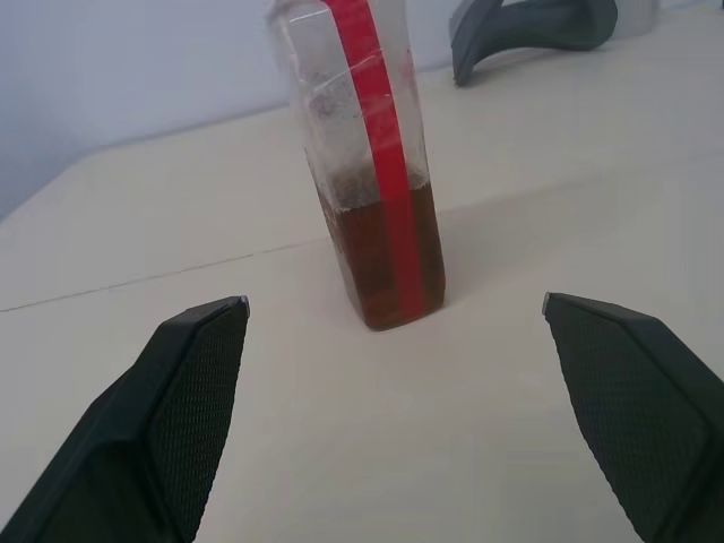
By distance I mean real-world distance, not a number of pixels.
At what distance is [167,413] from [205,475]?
0.019 metres

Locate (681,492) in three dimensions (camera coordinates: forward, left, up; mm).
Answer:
(61, -45, -31)

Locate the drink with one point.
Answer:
(386, 255)

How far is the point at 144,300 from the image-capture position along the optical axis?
0.287m

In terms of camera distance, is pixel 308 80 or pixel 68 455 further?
pixel 308 80

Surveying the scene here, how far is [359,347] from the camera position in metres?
0.210

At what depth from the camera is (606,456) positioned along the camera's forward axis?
0.078m

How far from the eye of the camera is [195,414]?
70mm

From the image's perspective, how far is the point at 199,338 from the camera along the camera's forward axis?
7.3cm

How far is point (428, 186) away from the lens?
191 mm

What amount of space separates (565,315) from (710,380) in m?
0.032

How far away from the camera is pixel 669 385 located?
63 millimetres

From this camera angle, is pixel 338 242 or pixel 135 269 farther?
pixel 135 269

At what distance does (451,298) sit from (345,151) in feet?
0.306

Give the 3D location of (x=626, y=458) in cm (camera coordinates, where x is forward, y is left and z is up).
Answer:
(7.3, -4.4, -3.1)

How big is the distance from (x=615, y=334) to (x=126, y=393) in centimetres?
7.7

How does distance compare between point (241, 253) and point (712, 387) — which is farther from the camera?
point (241, 253)

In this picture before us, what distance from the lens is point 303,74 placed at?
0.523 feet
